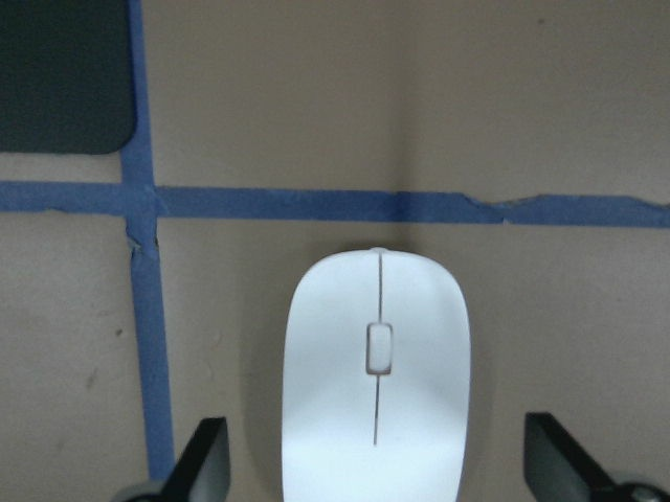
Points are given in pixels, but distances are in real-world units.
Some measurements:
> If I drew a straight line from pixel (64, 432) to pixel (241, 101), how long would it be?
13.7 cm or so.
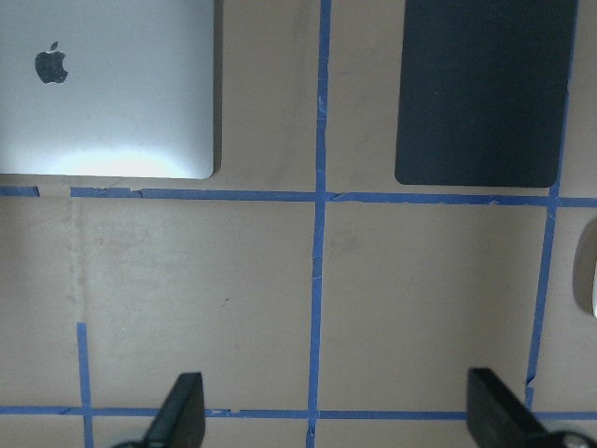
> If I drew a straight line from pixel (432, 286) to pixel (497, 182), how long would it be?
12.4 cm or so.
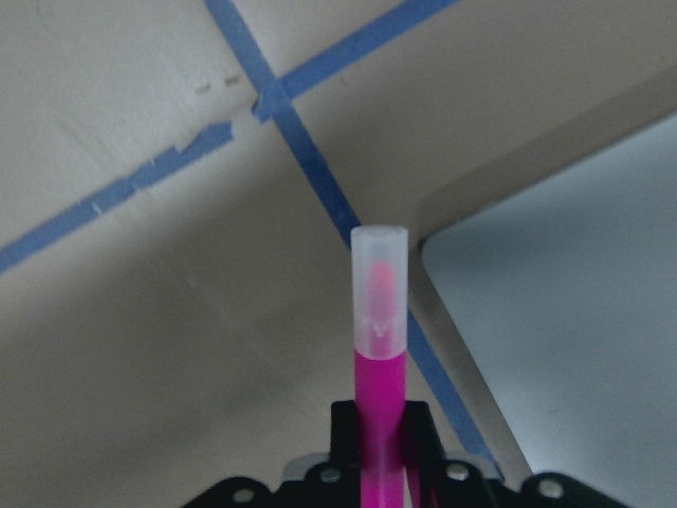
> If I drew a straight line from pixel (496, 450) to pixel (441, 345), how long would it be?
5.9 cm or so.
